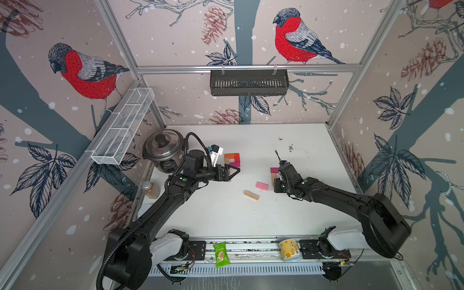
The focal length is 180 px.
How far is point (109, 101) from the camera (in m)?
0.78
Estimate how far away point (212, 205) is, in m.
0.88
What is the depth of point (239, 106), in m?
1.18
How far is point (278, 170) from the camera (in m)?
0.72
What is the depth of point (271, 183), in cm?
95.1
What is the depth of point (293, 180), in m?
0.69
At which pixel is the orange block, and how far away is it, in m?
(229, 156), 1.058 m
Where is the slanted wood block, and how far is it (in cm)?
(248, 193), 90.7 cm
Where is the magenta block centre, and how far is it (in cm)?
(237, 164), 101.5 cm
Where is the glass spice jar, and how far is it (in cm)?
(150, 190), 84.4 cm
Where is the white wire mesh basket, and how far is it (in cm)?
(111, 148), 71.6 cm
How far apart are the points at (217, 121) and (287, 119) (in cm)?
49.9
